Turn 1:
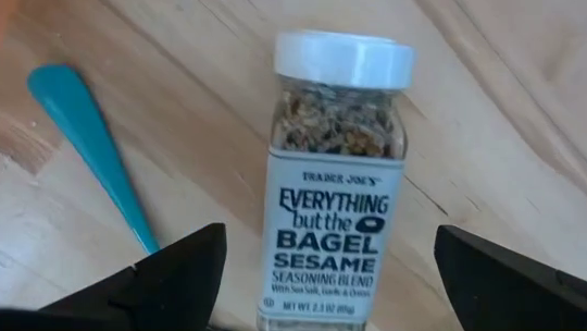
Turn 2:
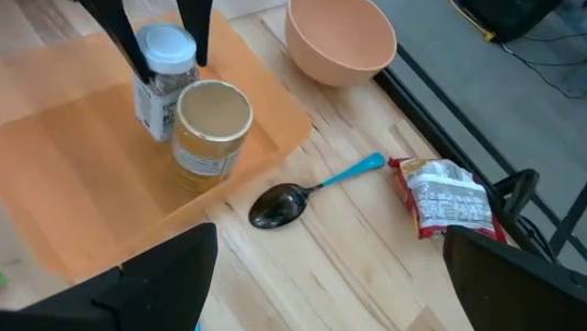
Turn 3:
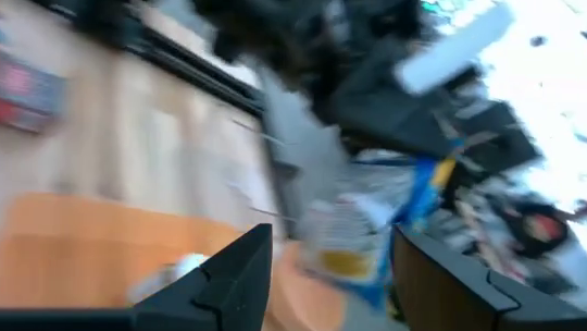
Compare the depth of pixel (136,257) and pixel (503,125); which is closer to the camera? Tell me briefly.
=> It looks like pixel (136,257) is nearer.
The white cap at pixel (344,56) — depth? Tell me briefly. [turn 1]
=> The depth is 0.099 metres.
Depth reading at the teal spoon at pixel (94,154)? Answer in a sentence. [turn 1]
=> The camera is 0.146 metres from the teal spoon at pixel (94,154).
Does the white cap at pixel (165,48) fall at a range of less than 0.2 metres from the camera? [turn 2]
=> nope
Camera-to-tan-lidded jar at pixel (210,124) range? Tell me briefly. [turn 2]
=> I'd estimate 0.272 metres.
